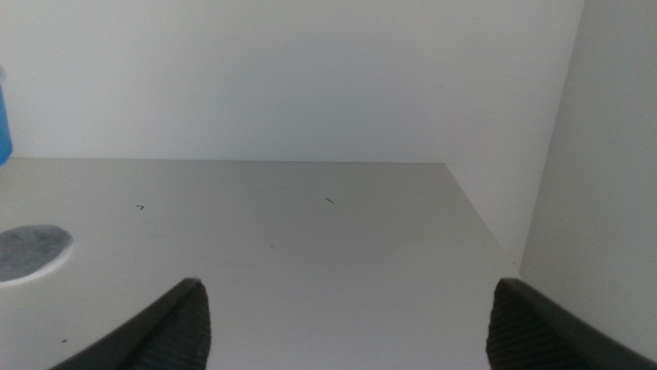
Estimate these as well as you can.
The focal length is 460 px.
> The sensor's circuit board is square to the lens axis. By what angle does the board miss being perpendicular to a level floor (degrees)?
approximately 26°
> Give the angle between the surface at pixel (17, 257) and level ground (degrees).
approximately 2°
